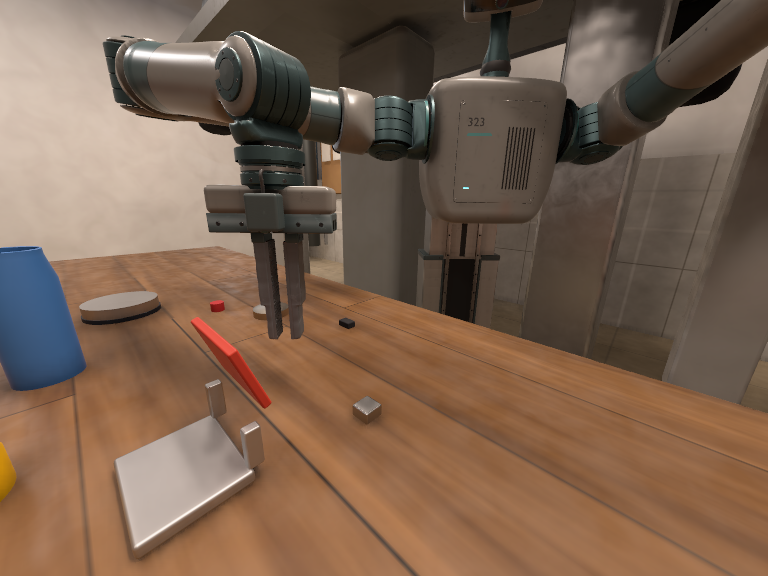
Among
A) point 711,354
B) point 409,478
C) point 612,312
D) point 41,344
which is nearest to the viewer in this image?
point 409,478

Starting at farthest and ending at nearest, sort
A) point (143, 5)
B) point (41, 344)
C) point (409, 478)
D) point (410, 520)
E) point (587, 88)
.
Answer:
point (143, 5) > point (587, 88) > point (41, 344) > point (409, 478) > point (410, 520)

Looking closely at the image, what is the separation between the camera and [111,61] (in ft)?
1.37

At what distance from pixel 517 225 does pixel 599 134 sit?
2689 mm

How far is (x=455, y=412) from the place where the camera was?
32.9cm

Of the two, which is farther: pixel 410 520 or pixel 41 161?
pixel 41 161

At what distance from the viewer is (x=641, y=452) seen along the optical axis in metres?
0.28

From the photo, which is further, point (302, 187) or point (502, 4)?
point (502, 4)

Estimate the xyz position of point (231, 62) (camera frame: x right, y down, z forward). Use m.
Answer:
(-0.132, -0.195, 0.250)

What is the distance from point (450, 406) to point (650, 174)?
3069 mm

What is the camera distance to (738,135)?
204.8 centimetres

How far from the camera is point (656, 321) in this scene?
2.49 metres

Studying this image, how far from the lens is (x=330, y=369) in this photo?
1.343 feet

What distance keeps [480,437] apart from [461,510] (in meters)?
0.08

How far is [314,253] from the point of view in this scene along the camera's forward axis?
5.82 meters

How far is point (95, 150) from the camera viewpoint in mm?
3606

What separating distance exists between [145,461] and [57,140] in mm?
5116

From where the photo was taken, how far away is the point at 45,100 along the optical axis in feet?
10.66

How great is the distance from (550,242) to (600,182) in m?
0.25

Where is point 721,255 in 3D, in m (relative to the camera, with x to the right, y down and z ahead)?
(1.662, -0.160, 1.425)

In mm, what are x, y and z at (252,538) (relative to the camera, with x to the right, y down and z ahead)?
(-93, 177, 204)

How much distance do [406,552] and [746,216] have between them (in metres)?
2.10

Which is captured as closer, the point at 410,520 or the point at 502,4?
the point at 410,520
